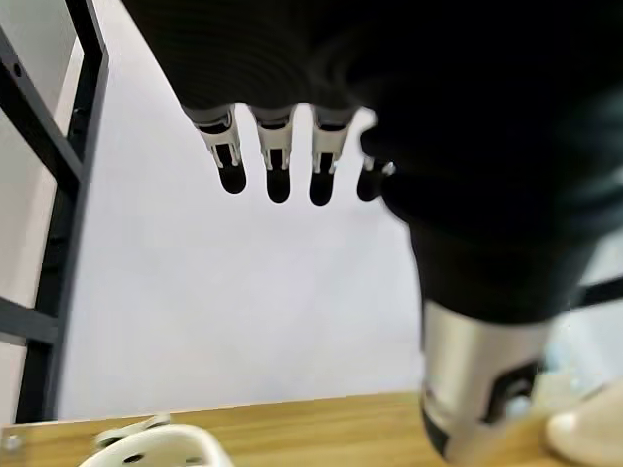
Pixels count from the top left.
Looking through the camera, the spot at <235, 412> is about 0.267 m away.
The camera depth at the spot at <201, 63> is 0.074 m.
The distance between the lens and the spot at <444, 316> is 0.072 m.
The depth of the spot at <583, 412> is 0.279 m.
Comparing the spot at <295, 41> and the spot at <258, 441>, the more distant object is the spot at <258, 441>.
The camera depth at the spot at <565, 431> is 0.273 m.
